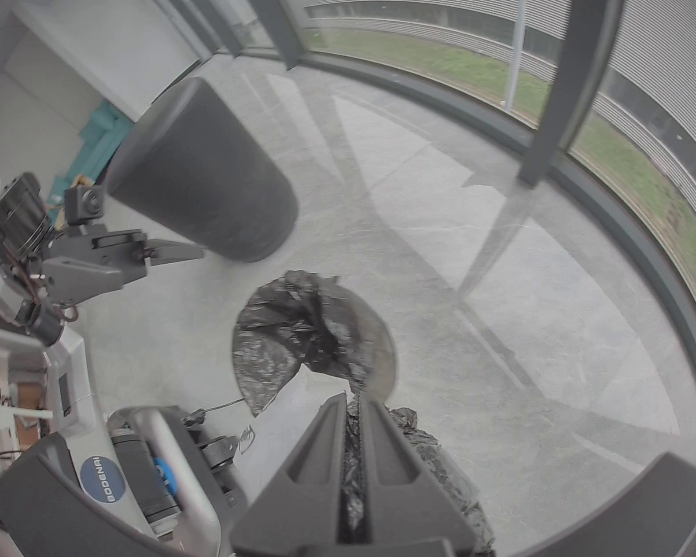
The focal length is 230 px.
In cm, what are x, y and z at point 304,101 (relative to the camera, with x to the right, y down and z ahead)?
(-20.5, -83.1, 89.5)

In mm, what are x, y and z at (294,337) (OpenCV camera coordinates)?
(-97, 107, 400)

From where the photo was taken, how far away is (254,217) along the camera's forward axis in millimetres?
523

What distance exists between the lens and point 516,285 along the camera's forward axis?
0.440 meters

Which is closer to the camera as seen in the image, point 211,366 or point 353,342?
point 353,342

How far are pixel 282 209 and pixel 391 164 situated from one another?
0.351 meters

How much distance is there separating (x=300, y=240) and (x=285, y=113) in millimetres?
725

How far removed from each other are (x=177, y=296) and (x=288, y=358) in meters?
0.709

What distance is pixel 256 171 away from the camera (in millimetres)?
479

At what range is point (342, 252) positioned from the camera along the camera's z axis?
60.1cm

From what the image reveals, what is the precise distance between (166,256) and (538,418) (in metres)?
0.691

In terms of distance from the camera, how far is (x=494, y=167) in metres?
0.535

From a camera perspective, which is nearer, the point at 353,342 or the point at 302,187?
the point at 353,342

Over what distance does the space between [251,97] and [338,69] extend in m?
0.607

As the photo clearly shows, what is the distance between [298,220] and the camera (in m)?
0.680

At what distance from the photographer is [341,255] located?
0.599 m

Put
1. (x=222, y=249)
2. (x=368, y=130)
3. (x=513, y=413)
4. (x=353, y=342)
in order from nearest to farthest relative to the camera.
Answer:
(x=353, y=342) → (x=513, y=413) → (x=222, y=249) → (x=368, y=130)

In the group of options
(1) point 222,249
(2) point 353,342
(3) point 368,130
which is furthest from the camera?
(3) point 368,130

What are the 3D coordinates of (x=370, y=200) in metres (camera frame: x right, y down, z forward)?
(0.064, -0.221, 0.623)

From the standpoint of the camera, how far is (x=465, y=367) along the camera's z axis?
0.436 metres

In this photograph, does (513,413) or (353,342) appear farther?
(513,413)

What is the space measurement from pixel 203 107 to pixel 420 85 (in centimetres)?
74.3

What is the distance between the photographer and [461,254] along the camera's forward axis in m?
0.502
